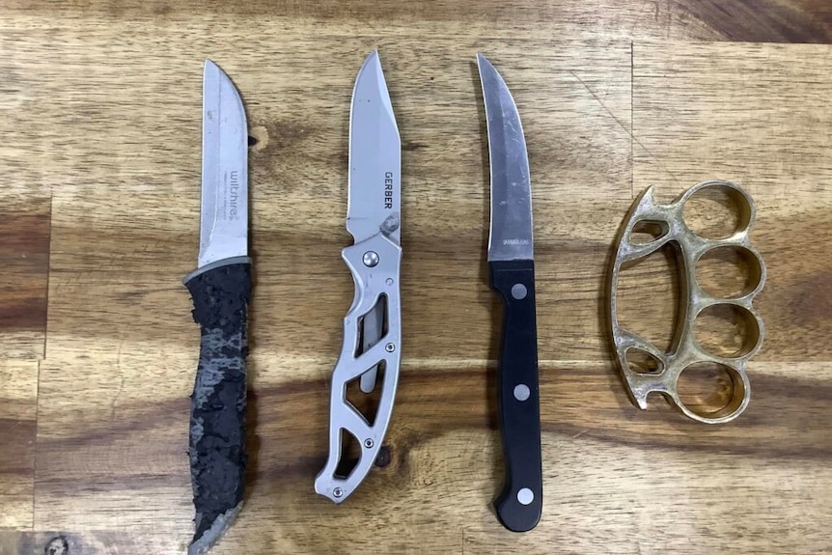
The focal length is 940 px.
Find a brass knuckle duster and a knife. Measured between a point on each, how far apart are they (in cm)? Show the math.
Brass knuckle duster: pixel (688, 300), depth ≈ 42.5 cm
Knife: pixel (515, 305), depth ≈ 41.4 cm
Offset in the image plane ≈ 7.9 cm
Depth offset = 42.5 − 41.4 = 1.1 cm
Distance = √(offset in the image plane² + depth offset²) = √(7.9² + 1.1²) = 8.0 cm
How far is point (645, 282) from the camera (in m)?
0.43
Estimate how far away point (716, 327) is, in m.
0.44
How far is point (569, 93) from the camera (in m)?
0.44
